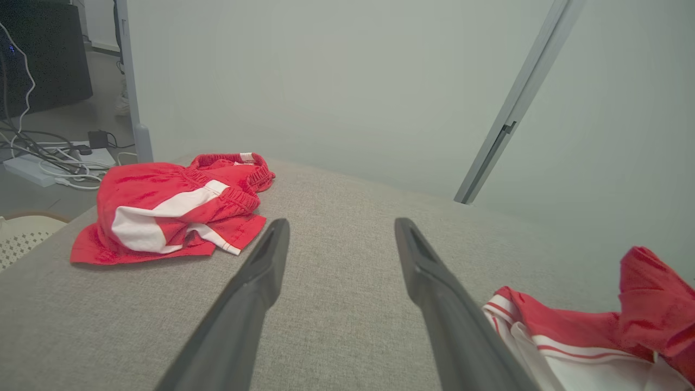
Relative to the camera, the spot at pixel column 498, row 77 sits at a depth of 63.5 cm.
Relative to the spot at pixel column 58, row 326, the spot at pixel column 528, row 139 is further back by 53.6 cm.
Seen from the camera, of the spot at pixel column 234, row 120 and the spot at pixel column 596, row 270 the further one is the spot at pixel column 234, row 120.
The depth of the spot at pixel column 373, row 256 is 29.8 cm.
